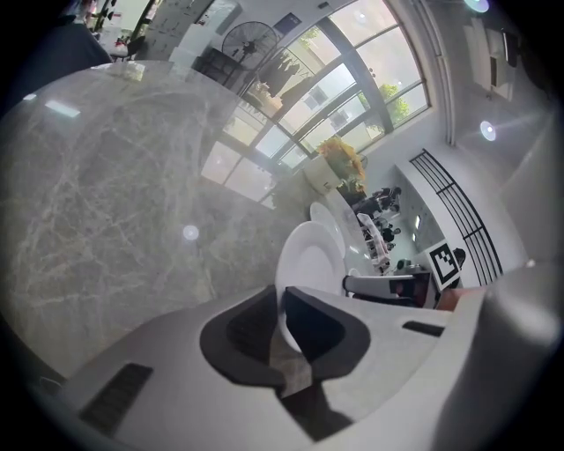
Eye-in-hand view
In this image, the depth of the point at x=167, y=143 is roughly 12 cm.
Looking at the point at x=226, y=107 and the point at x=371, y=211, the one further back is the point at x=371, y=211.
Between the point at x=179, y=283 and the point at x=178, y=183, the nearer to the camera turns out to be the point at x=179, y=283.
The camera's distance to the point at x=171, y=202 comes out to 11 cm.
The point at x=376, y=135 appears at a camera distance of 301 cm.
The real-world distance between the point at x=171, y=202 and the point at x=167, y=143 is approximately 9 cm.
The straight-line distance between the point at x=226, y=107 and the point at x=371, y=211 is 391 cm.
